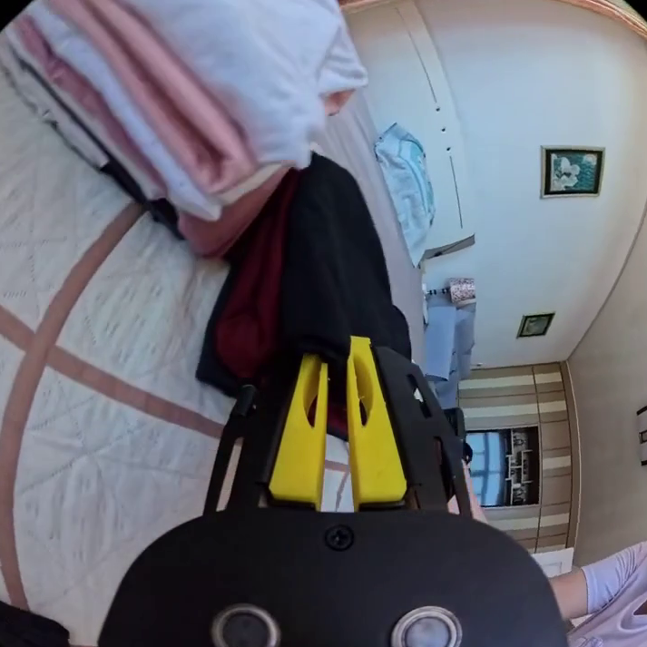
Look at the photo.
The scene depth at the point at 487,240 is six feet.
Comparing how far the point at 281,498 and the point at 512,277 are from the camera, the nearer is the point at 281,498.
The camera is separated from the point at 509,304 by eight feet.
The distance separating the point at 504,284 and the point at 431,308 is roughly three feet.
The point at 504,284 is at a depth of eight feet.
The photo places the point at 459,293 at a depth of eight feet.
